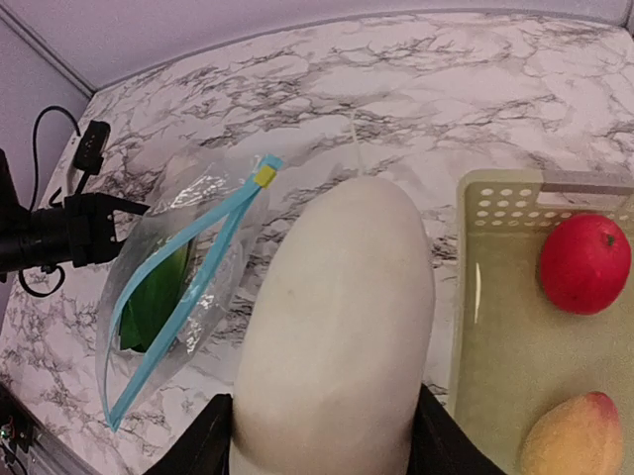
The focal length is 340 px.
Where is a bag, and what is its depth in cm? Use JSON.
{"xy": [174, 276], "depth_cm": 34.1}
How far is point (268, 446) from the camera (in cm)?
7.4
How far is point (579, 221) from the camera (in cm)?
19.4
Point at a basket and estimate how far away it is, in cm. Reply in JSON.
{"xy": [527, 355], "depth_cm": 22.5}
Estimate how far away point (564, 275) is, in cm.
19.4
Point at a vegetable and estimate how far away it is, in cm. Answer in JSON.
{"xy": [329, 381], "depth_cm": 7.2}
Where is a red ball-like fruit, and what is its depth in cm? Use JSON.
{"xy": [586, 252], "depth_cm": 18.0}
